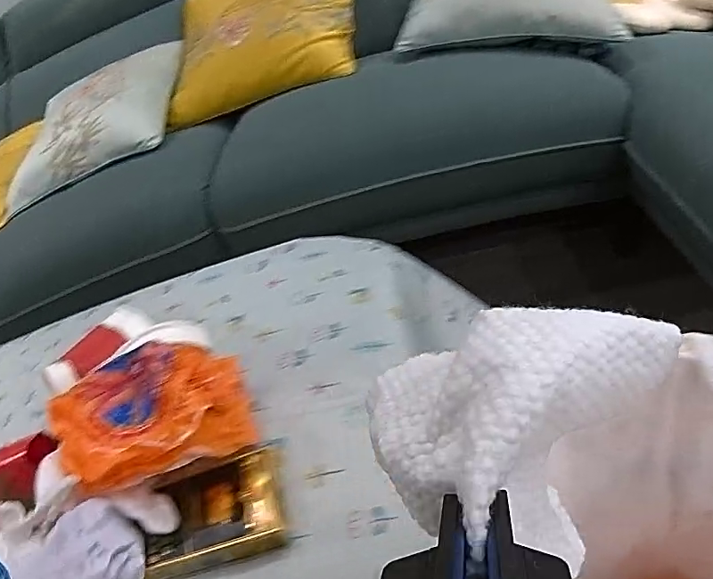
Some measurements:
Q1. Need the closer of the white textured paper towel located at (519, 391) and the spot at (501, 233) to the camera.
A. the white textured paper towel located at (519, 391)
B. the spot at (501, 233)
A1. A.

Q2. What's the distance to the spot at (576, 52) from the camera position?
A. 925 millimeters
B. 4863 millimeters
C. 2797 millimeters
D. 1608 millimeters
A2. A.

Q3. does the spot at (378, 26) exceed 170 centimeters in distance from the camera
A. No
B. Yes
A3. A.

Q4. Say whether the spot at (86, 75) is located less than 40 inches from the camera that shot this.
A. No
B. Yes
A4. A.

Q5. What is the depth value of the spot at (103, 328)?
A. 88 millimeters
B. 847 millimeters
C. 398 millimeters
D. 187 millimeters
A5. C.

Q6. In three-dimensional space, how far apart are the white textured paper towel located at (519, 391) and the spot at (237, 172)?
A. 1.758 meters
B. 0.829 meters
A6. B.

